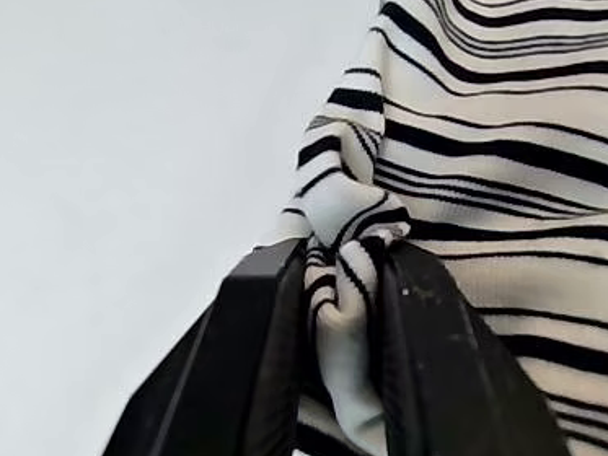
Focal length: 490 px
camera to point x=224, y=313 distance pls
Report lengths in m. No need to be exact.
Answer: 0.07 m
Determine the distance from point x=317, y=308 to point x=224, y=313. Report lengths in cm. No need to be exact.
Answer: 2 cm
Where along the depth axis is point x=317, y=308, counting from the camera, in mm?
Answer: 84 mm
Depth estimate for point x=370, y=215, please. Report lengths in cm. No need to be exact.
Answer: 9 cm
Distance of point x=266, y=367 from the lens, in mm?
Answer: 64 mm
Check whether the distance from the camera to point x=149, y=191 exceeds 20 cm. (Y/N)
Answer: N
